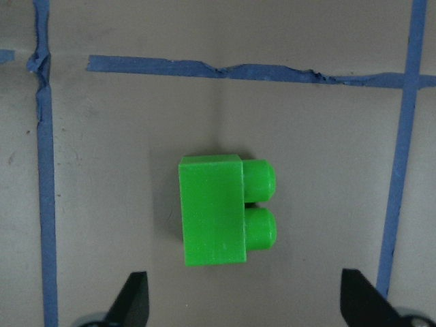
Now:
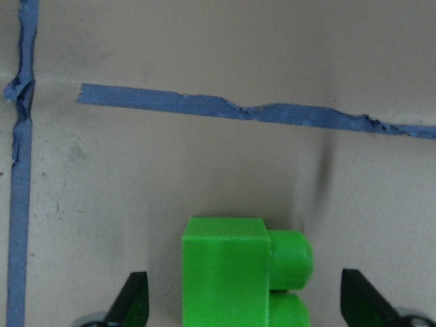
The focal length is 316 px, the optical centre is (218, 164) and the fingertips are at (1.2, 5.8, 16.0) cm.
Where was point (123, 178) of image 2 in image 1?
[128, 130]
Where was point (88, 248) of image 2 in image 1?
[103, 187]
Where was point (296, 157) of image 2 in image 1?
[260, 106]
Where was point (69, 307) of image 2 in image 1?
[92, 234]
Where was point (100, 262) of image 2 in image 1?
[114, 197]
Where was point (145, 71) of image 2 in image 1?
[139, 43]
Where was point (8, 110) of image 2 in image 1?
[31, 79]
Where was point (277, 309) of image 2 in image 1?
[251, 216]
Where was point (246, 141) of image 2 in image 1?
[222, 95]
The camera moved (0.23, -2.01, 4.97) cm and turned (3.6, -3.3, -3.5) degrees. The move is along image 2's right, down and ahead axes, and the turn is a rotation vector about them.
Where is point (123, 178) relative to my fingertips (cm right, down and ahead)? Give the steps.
In image 1: (128, 130)
Lens distortion: small
Without the rotation = (128, 130) rotated by (-3.6, 3.3, 3.5) degrees = (149, 146)
Parallax in y = 146 - 178 = -32 px
Pixels from centre = 146 - 164 = -18 px
Depth = (focal length * move down - pixels from centre * move ahead) / parallax = (316 * (-2.01) - (-18) * 4.97) / (-32) = (-635.16 - (-89.46)) / (-32) = -545.7 / (-32) = 17.1 cm
Right of the camera = (x - centre x) * depth / focal length = (123 - 218) * 17.1 / 316 = -5.1 cm
Down from the camera = (y - centre y) * depth / focal length = (178 - 164) * 17.1 / 316 = 0.8 cm
From the fingertips = (right, down, depth) - fingertips = (-5.1, 0.8, 17.1) - (1.2, 5.8, 16.0) = (-6.3, -5.0, 1.1) cm
Would the fingertips close on that exact spot? no
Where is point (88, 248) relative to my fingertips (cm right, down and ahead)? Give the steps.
In image 1: (103, 187)
Lens distortion: small
Without the rotation = (103, 187) rotated by (-3.6, 3.3, 3.5) degrees = (121, 200)
Parallax in y = 200 - 248 = -48 px
Pixels from centre = 200 - 164 = 36 px
Depth = (focal length * move down - pixels from centre * move ahead) / parallax = (316 * (-2.01) - 36 * 4.97) / (-48) = (-635.16 - 178.92) / (-48) = -814.08 / (-48) = 17.0 cm
Right of the camera = (x - centre x) * depth / focal length = (88 - 218) * 17.0 / 316 = -7.0 cm
Down from the camera = (y - centre y) * depth / focal length = (248 - 164) * 17.0 / 316 = 4.5 cm
From the fingertips = (right, down, depth) - fingertips = (-7.0, 4.5, 17.0) - (1.2, 5.8, 16.0) = (-8.2, -1.3, 1.0) cm
Would the fingertips close on that exact spot? no
